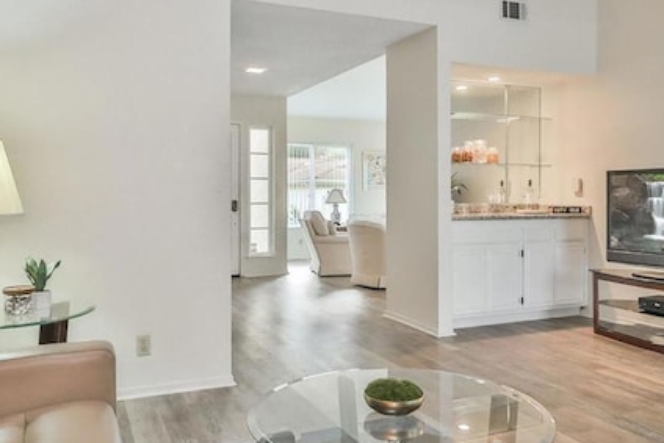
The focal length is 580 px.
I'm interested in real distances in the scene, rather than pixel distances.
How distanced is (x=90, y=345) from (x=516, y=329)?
3.71 metres

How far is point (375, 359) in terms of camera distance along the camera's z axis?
13.0ft

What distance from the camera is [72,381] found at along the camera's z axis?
1.98m

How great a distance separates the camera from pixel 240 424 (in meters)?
2.78

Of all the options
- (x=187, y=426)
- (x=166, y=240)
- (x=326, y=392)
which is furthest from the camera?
(x=166, y=240)

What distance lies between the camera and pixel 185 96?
328 cm

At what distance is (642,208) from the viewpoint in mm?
4556

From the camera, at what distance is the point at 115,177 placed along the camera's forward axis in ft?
10.4

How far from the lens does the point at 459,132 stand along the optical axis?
6165mm

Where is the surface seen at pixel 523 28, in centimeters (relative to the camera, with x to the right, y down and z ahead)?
(162, -162, 491)

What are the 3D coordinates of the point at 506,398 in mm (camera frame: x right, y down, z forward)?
(593, 601, 1954)

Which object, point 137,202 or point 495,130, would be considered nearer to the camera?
point 137,202

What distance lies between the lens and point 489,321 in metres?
5.00

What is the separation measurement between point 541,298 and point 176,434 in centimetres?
361

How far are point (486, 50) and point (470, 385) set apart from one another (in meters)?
3.40

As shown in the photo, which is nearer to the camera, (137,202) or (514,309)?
(137,202)

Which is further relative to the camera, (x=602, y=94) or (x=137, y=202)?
(x=602, y=94)

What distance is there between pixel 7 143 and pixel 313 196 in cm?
835

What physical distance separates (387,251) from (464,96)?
195 cm

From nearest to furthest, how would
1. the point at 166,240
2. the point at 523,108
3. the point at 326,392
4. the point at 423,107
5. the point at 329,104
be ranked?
1. the point at 326,392
2. the point at 166,240
3. the point at 423,107
4. the point at 523,108
5. the point at 329,104

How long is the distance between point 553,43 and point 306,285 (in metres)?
4.03

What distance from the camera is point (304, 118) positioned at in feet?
36.3

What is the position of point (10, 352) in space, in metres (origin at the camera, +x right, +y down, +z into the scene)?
(-1.12, 0.46, 2.00)
